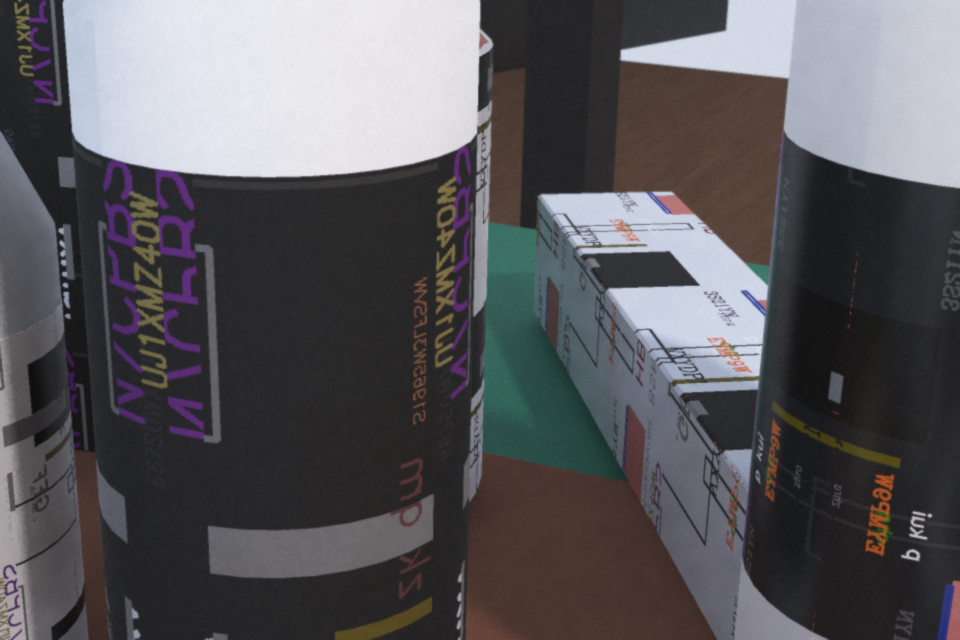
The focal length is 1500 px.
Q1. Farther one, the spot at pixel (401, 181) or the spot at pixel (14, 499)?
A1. the spot at pixel (14, 499)

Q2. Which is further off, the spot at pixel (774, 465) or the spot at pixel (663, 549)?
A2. the spot at pixel (663, 549)

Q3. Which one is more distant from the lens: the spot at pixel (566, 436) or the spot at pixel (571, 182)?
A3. the spot at pixel (571, 182)

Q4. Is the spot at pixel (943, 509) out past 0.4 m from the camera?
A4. no

